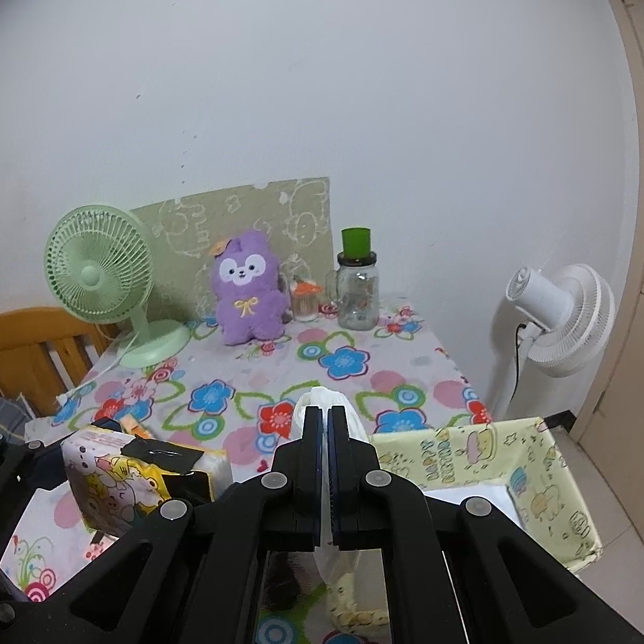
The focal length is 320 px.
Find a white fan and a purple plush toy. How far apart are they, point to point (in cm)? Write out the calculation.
White fan: at (570, 309), depth: about 56.9 cm
Purple plush toy: at (253, 304), depth: about 57.7 cm
Difference in the image plane: about 69.7 cm
Depth difference = 57.7 - 56.9 = 0.8 cm
Distance = sqrt(difference in the image plane^2 + depth difference^2) = sqrt(69.7^2 + 0.8^2) = 69.7 cm
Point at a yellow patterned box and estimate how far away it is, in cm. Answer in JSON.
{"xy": [121, 477], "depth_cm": 9.7}
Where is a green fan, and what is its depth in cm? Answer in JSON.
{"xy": [98, 255], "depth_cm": 40.2}
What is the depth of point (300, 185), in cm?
60.2
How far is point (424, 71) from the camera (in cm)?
48.1
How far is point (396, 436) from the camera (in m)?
0.252
